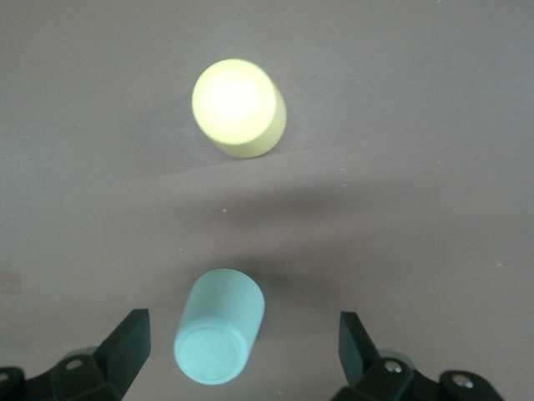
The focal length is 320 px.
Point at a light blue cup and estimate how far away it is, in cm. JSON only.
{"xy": [225, 307], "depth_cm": 26.1}
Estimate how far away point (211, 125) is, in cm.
21.9
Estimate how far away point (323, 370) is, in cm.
32.8
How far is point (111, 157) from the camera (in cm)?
30.5
